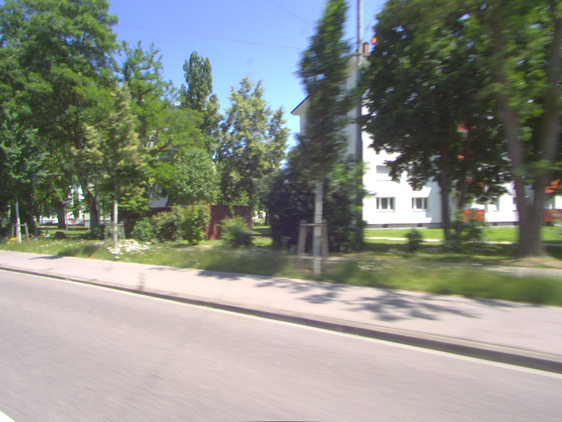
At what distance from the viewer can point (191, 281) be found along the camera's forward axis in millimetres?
8026

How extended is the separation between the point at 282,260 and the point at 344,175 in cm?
497

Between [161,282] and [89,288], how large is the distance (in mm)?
1575

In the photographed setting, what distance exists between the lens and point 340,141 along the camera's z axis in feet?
27.4

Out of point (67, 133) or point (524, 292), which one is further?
point (67, 133)

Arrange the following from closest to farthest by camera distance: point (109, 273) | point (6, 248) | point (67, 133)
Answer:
point (109, 273), point (6, 248), point (67, 133)

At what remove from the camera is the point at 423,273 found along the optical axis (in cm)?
710

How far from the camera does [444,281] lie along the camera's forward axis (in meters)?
6.86

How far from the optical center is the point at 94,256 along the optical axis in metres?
13.1

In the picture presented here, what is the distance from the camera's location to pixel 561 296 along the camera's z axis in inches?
222

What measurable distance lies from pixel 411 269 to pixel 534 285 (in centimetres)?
210

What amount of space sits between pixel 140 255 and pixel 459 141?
13525 mm

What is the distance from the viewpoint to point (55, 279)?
29.4 ft

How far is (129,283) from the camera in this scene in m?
7.95

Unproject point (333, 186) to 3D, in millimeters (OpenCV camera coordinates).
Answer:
(1904, -840, 12620)

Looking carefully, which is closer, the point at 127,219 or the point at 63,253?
the point at 63,253

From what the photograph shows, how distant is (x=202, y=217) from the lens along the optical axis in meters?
16.6

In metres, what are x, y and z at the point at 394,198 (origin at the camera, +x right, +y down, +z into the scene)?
(10.12, -1.06, 30.64)

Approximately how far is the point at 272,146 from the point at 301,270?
1881 centimetres

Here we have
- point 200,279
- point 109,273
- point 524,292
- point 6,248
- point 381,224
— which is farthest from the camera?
point 381,224

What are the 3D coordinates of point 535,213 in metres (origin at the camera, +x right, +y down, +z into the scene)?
(7.11, 0.08, 9.62)

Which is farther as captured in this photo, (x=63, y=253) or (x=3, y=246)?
(x=3, y=246)

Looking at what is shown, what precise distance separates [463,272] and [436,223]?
26800 millimetres
